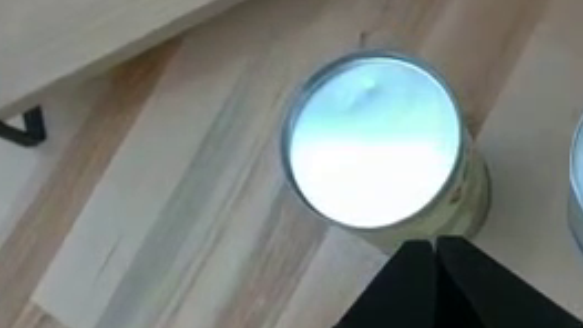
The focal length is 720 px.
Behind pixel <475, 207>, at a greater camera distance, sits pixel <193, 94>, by 99 mm.
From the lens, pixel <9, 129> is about 405 mm away.
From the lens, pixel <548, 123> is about 332 mm away.
